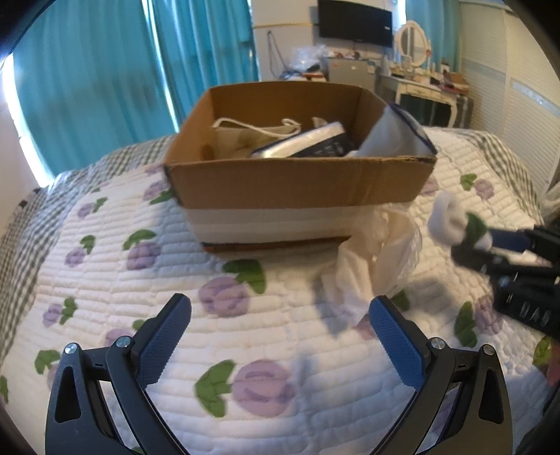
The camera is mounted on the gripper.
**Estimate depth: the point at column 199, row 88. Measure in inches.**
~63.8 inches

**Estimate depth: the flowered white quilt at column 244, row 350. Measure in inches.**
~6.0 inches

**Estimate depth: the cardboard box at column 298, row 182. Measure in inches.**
~5.6 inches

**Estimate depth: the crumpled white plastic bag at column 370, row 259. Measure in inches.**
~6.0 inches

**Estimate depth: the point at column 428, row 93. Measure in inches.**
~48.4 inches

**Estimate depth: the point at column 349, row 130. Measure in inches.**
~11.6 inches

